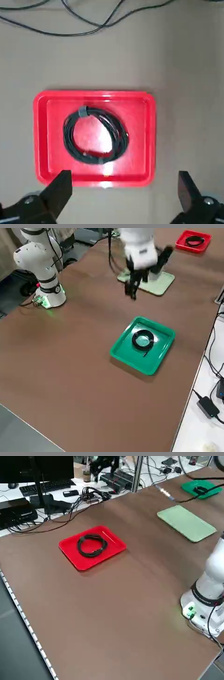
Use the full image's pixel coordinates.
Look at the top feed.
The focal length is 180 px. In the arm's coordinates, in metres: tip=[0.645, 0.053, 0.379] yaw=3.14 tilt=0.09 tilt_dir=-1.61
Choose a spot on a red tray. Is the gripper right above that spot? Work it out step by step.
Red tray: at (44, 140)
Going straight down, the gripper lands at: (135, 127)
Gap right in the picture ≈ -0.262 m
Gap up in the picture ≈ -0.035 m
Picture right, in the arm's axes = (cos(yaw), sin(yaw)) = (cos(3.14), sin(3.14)) = (-1.000, 0.002)
Picture up, in the arm's axes = (-sin(yaw), cos(yaw)) = (-0.002, -1.000)
Move = gap right × picture right + gap up × picture up = -0.262 × (-1.000, 0.002) + (-0.035) × (-0.002, -1.000) = (0.262, 0.034) m
Target = tip + move = (0.645, 0.053) + (0.262, 0.034) = (0.907, 0.087) m
Length of the move = √(0.262² + 0.034²) = 0.264 m
Lined up (within 0.02 m)? 0.264 ≥ 0.02, so no
